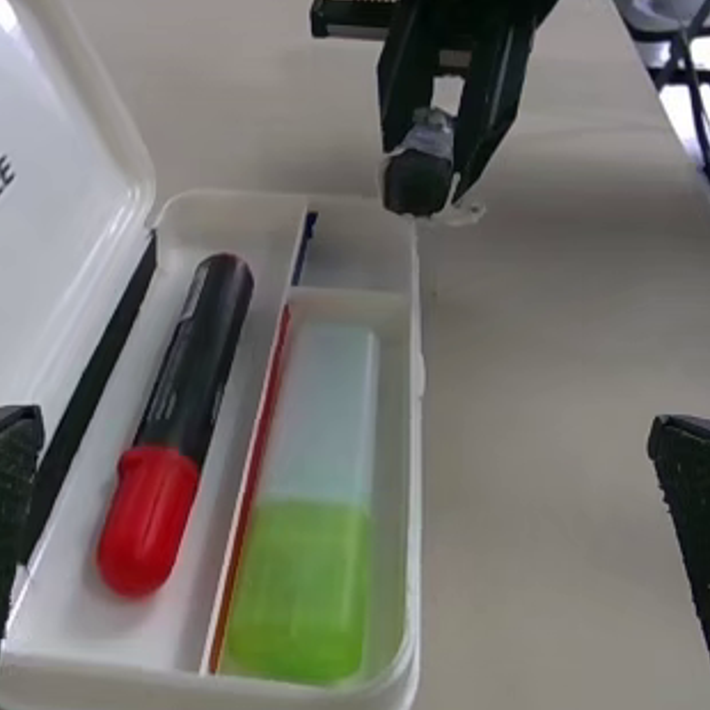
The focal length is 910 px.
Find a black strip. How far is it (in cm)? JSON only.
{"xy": [72, 427], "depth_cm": 21.4}
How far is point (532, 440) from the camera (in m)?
0.221
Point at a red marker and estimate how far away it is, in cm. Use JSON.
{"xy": [159, 472], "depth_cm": 19.8}
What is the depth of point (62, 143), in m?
0.251
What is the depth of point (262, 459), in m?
0.210
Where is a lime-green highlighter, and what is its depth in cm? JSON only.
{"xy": [301, 589], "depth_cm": 17.2}
